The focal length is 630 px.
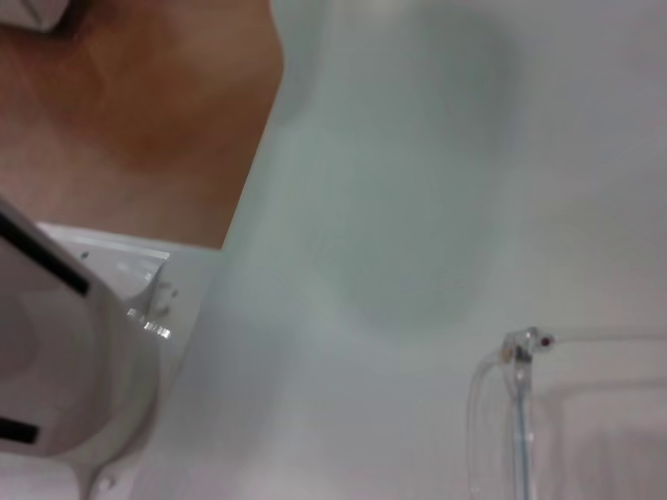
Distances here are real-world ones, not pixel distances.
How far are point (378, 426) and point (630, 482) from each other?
11.0cm

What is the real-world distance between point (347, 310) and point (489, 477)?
0.313 ft

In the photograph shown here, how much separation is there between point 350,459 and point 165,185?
0.827 metres

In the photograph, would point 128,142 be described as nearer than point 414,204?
No

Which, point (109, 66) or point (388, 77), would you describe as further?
point (109, 66)

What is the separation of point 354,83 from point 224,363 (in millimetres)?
159

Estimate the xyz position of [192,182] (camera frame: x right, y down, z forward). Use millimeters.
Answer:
(-242, -115, 1031)

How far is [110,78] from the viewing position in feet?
3.647

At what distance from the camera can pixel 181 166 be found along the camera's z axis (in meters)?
1.041

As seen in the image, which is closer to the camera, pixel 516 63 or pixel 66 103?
pixel 516 63

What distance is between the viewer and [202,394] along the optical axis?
288mm

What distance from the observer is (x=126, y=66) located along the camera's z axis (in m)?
1.128

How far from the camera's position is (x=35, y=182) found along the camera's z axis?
103.9cm

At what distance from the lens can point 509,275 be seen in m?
0.304

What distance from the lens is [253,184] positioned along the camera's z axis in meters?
0.319

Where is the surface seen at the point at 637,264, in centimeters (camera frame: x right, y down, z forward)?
(14.2, 0.5, 30.4)

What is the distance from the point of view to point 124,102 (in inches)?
42.78

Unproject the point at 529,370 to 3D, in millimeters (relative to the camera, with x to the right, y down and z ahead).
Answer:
(84, 52, 282)

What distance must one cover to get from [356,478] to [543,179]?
0.549 feet

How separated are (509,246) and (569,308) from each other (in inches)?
1.58

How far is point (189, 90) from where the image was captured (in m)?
1.125
